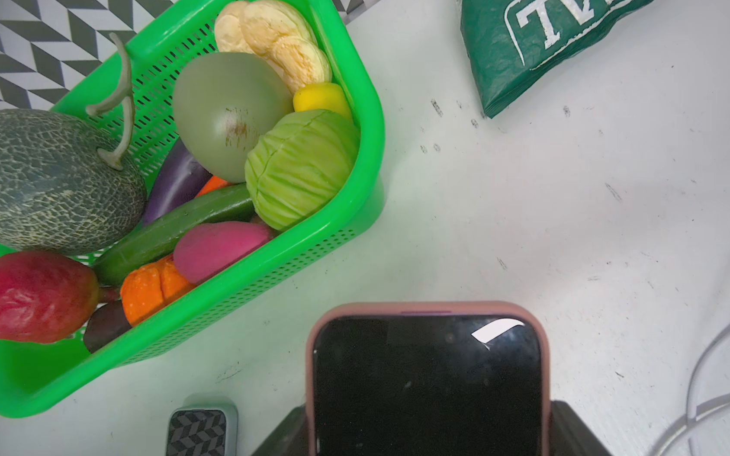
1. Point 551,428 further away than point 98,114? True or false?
False
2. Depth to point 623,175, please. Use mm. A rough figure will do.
203 millimetres
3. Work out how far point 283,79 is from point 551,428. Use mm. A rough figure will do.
316 millimetres
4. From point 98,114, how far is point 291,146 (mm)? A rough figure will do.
231 millimetres
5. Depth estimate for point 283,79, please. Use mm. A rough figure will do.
296 millimetres
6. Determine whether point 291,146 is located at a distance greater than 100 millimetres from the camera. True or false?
True
